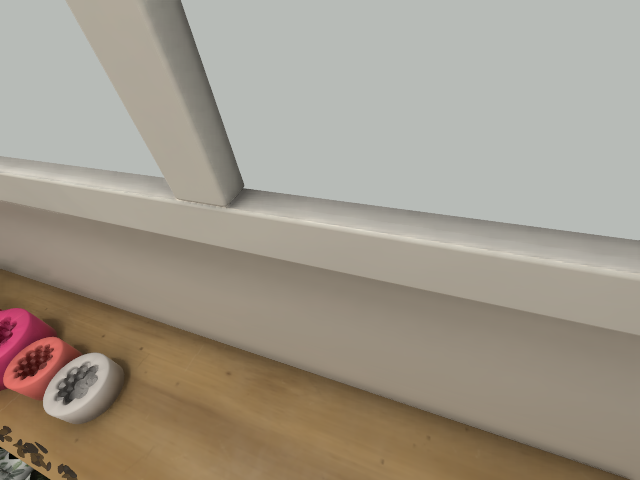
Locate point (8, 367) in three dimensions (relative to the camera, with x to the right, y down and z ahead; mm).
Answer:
(-445, 182, 422)

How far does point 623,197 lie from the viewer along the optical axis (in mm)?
119

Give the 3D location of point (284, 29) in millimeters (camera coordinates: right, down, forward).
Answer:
(-14, -85, 119)

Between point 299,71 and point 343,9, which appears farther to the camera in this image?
point 299,71

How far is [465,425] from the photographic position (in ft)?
1.165

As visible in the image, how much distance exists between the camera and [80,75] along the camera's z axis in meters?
0.173

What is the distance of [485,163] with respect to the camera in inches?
5.04

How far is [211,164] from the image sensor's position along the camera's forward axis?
0.159m

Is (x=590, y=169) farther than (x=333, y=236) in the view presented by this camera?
No

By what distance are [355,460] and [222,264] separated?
0.274m

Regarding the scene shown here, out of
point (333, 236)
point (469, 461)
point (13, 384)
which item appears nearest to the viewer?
point (333, 236)

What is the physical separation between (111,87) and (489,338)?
30.4cm

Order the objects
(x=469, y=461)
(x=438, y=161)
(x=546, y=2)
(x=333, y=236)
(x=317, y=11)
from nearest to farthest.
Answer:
(x=546, y=2) → (x=317, y=11) → (x=438, y=161) → (x=333, y=236) → (x=469, y=461)

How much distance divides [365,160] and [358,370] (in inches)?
11.50

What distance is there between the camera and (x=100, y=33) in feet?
0.405

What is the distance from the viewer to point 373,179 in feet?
0.503

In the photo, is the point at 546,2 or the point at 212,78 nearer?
the point at 546,2

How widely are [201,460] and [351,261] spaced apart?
357 mm

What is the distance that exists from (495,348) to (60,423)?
0.553 m

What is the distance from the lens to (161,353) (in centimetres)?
46.6

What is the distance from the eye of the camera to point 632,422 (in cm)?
23.8

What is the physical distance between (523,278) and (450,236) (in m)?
0.037

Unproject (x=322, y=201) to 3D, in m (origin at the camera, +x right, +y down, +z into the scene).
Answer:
(0.001, -0.023, 0.173)
